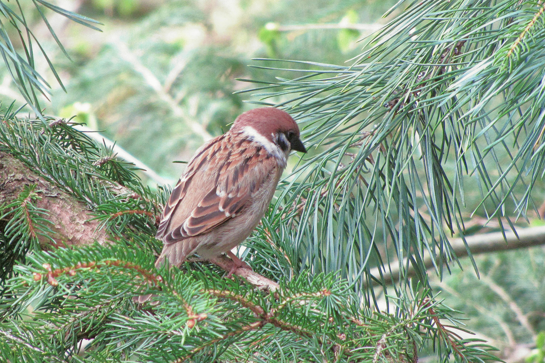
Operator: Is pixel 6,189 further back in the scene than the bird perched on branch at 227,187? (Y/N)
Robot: N
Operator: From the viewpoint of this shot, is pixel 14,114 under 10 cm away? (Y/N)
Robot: N
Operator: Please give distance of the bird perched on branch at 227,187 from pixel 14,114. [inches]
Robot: 4.3
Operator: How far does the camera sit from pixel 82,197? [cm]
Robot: 29.9
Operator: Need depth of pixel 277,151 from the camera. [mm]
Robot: 388
